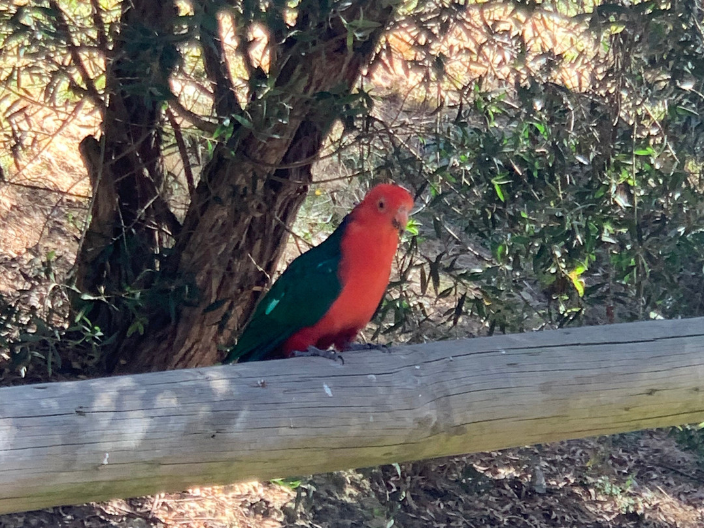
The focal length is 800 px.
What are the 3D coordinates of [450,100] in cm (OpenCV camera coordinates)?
(52, -87, 424)

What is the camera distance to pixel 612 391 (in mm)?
2316

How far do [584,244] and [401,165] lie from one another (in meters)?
0.86

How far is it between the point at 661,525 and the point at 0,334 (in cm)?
390

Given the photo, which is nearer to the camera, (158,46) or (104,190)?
(158,46)

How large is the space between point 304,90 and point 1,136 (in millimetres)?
2129

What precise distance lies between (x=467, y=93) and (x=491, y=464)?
2.57 metres

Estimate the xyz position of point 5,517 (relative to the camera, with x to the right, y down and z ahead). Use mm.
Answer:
(-1638, 1200, 3770)

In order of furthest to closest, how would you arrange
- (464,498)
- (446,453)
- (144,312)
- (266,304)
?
(464,498)
(144,312)
(266,304)
(446,453)

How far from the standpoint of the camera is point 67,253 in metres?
5.00

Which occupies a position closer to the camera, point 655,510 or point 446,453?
point 446,453

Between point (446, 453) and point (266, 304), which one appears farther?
point (266, 304)

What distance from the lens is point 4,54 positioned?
122 inches

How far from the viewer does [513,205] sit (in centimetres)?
346

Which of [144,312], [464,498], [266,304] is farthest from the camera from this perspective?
[464,498]

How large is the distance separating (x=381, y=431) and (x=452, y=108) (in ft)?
6.41

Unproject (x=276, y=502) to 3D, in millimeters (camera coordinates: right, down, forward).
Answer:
(-417, 1326, 4426)

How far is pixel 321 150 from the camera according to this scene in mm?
3529

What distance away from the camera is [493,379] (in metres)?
2.20

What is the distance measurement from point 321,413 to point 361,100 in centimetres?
153

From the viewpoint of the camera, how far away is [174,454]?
5.89 feet

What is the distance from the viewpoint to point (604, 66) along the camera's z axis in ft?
11.5

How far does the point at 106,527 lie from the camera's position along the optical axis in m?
3.92
